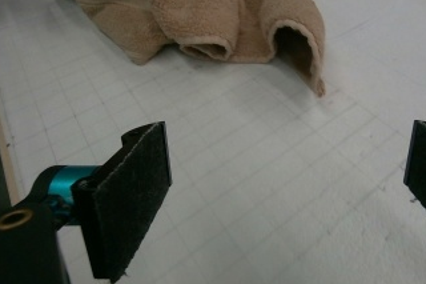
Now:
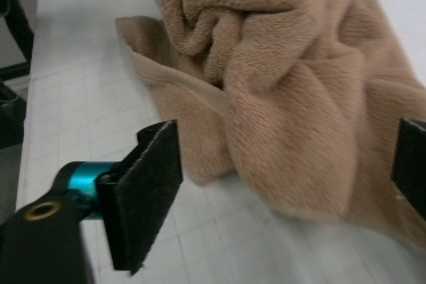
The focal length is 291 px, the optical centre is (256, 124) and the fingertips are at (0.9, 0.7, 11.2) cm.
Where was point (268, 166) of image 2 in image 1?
[180, 18]
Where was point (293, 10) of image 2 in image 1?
out of view
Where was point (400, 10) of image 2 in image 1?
out of view
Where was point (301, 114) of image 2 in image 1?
out of view
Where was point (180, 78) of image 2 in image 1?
out of view
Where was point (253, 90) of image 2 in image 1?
out of view
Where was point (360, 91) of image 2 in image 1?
out of view
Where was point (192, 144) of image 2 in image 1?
[130, 30]
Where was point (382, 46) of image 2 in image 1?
out of view
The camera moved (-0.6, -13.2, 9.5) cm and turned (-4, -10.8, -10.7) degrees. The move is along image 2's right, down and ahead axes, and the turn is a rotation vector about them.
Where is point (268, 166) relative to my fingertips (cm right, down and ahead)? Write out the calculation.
Match in image 1: (180, 18)
Lens distortion: small
With the camera's turn undone = (180, 18) rotated by (4, 10.8, 10.7) degrees = (258, -10)
Parallax in y = -10 - 166 = -176 px
Pixels from centre = -10 - 124 = -134 px
Depth = (focal length · move down - pixels from centre · move ahead) / parallax = (291 · (-13.2) - (-134) · 9.5) / (-176) = (-3841.2 - (-1273)) / (-176) = -2568.2 / (-176) = 14.6 cm
Right of the camera = (x - centre x) · depth / focal length = (268 - 256) · 14.6 / 291 = 0.6 cm
Down from the camera = (y - centre y) · depth / focal length = (166 - 124) · 14.6 / 291 = 2.1 cm
Offset = (right, down, depth) - fingertips = (0.6, 2.1, 14.6) - (0.9, 0.7, 11.2) = (-0.3, 1.4, 3.4) cm
Between the fingers? no
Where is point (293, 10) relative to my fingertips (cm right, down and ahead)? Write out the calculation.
Match in image 1: out of view, so can't triangulate
Depth ≈ 16.6 cm
Right of the camera = (x - centre x) · depth / focal length = (293 - 256) · 16.6 / 291 = 2.1 cm
Down from the camera = (y - centre y) · depth / focal length = (10 - 124) · 16.6 / 291 = -6.5 cm
Offset = (right, down, depth) - fingertips = (2.1, -6.5, 16.6) - (0.9, 0.7, 11.2) = (1.2, -7.2, 5.4) cm
Between the fingers? no
